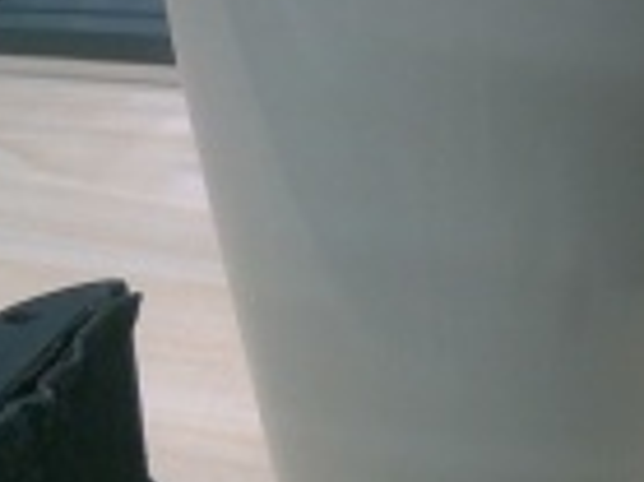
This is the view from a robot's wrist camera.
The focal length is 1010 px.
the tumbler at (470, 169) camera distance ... 11.8 centimeters
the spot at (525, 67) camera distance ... 11.1 centimeters
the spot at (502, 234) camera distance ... 12.3 centimeters
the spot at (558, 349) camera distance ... 13.4 centimeters
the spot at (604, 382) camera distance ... 14.0 centimeters
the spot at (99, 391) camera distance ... 9.2 centimeters
